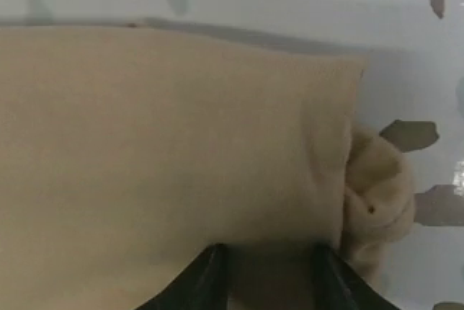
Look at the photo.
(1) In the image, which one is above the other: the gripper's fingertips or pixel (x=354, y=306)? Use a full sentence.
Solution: The gripper's fingertips appear above pixel (x=354, y=306) in the image.
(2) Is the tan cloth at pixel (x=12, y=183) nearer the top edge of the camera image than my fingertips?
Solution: Yes.
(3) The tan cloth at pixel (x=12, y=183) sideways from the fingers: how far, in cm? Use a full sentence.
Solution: Compared with the fingertips, the tan cloth at pixel (x=12, y=183) sits off to the side by 6.6 centimetres left.
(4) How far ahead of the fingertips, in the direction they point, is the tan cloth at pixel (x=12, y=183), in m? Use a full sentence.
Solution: To be level with the tan cloth at pixel (x=12, y=183), the gripper must still advance 0.012 metres.
